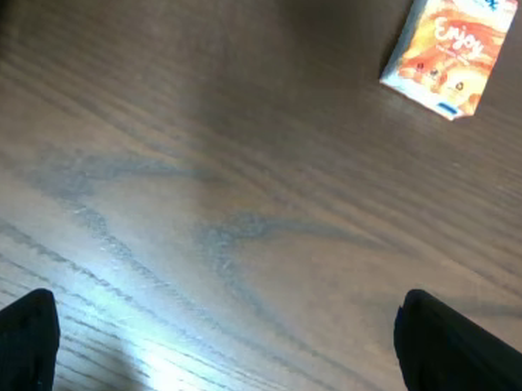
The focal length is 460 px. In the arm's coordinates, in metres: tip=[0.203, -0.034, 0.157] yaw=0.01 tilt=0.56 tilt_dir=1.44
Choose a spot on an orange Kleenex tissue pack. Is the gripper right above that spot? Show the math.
Orange Kleenex tissue pack: pixel (442, 61)
Where the gripper would land: (197, 240)
Offset right in the image ≈ 0.132 m
Offset up in the image ≈ 0.100 m
Image right, in the arm's axes = (cos(yaw), sin(yaw)) = (cos(0.01), sin(0.01)) = (1.000, 0.010)
Image up, in the arm's axes = (-sin(yaw), cos(yaw)) = (-0.010, 1.000)
Move = offset right * image right + offset up * image up = 0.132 * (1.000, 0.010) + 0.100 * (-0.010, 1.000) = (0.131, 0.101) m
Goal = tip + move = (0.203, -0.034) + (0.131, 0.101) = (0.334, 0.067) m
Length of the move = sqrt(0.131^2 + 0.101^2) = 0.165 m
Lined up (within 0.02 m)? 0.165 >= 0.02, so no
